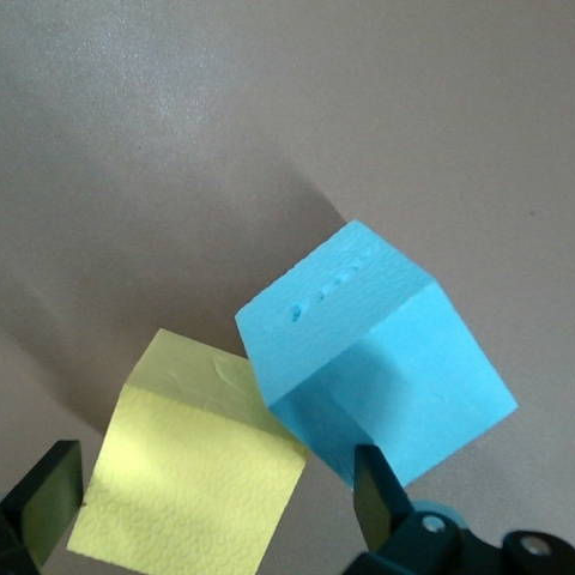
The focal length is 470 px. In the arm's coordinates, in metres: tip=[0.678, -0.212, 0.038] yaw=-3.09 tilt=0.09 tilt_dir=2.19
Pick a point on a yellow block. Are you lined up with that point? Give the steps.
Yellow block: pixel (191, 485)
Going straight down, the gripper lands at: (219, 468)
Error right in the picture ≈ -0.008 m
Error up in the picture ≈ 0.006 m, after correcting for the viewing angle (in raw pixels, the point is below the landing spot)
Picture right, in the arm's axes = (cos(yaw), sin(yaw)) = (cos(-3.09), sin(-3.09)) = (-0.999, -0.052)
Picture up, in the arm's axes = (-sin(yaw), cos(yaw)) = (0.052, -0.999)
Move = error right · picture right + error up · picture up = -0.008 · (-0.999, -0.052) + 0.006 · (0.052, -0.999) = (0.008, -0.006) m
New position = tip + move = (0.678, -0.212) + (0.008, -0.006) = (0.686, -0.218) m
Length of the move = √(0.008² + (-0.006)²) = 0.010 m
Lined up (within 0.02 m)? 0.010 < 0.02, so yes
